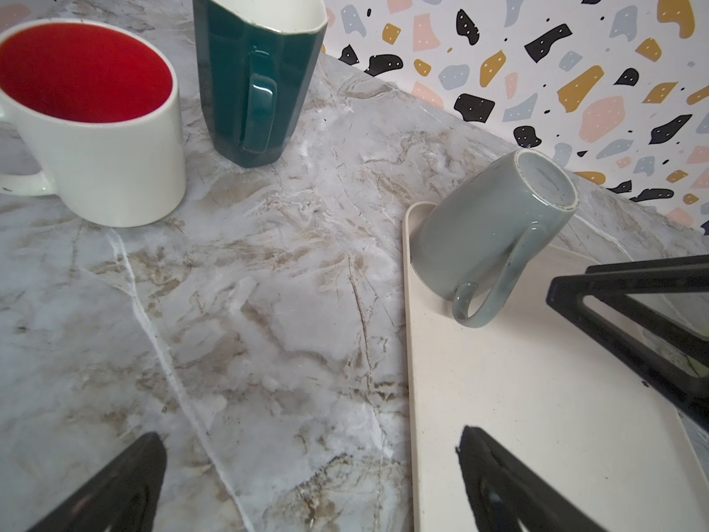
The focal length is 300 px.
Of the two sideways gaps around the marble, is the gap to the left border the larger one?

No

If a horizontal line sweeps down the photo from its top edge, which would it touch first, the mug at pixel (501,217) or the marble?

The mug

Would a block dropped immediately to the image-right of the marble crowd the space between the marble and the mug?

Yes

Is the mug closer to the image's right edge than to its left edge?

Yes

